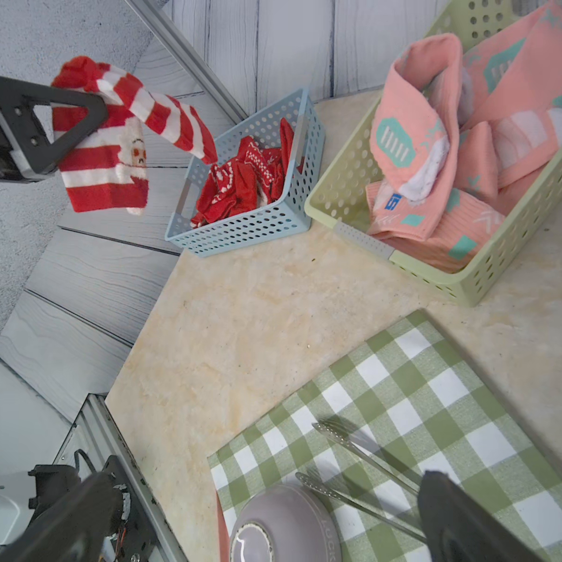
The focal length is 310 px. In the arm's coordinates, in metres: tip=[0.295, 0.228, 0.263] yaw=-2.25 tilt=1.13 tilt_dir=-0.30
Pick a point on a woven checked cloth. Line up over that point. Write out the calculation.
Woven checked cloth: at (402, 393)
Spot straight below the gripper: (449, 493)
Offset right in the image ~ -0.019 m
Offset up in the image ~ 0.077 m
Image right, in the arm's axes = (cos(yaw), sin(yaw)) = (cos(-2.25), sin(-2.25)) = (-0.628, -0.778)
Image up, in the arm's axes = (-sin(yaw), cos(yaw)) = (0.778, -0.628)
Move = offset right * image right + offset up * image up = -0.019 * (-0.628, -0.778) + 0.077 * (0.778, -0.628) = (0.072, -0.034) m
Target = tip + move = (0.295, 0.228) + (0.072, -0.034) = (0.367, 0.194) m
Distance to move = sqrt(0.072**2 + (-0.034)**2) = 0.080 m
Lined up before moving (within 0.02 m)? 0.080 >= 0.02, so no
